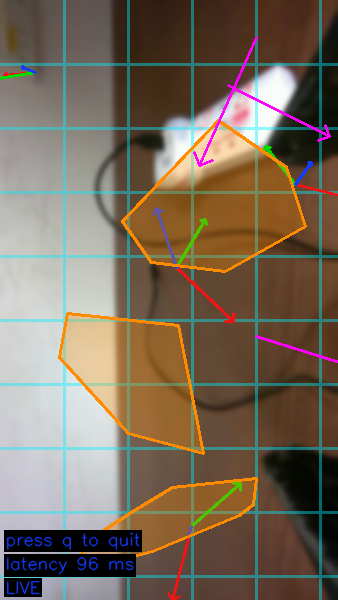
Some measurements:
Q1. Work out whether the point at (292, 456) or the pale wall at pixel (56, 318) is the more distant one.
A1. The pale wall at pixel (56, 318).

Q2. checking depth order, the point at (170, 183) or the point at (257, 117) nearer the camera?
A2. The point at (257, 117).

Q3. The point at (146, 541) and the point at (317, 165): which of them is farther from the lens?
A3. The point at (146, 541).

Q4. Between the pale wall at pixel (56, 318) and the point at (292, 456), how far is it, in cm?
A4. 54.0 centimeters.

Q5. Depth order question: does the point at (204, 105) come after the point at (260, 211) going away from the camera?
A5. Yes.

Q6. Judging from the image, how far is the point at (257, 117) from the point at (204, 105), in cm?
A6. 12.7 centimeters.

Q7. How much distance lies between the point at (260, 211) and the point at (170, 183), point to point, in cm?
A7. 10.8 centimeters.

